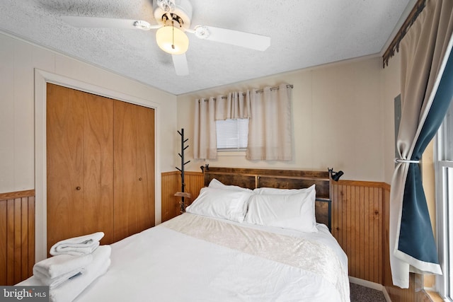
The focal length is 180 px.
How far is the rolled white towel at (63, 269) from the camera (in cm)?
96.3
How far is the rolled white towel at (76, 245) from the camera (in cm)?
115.3
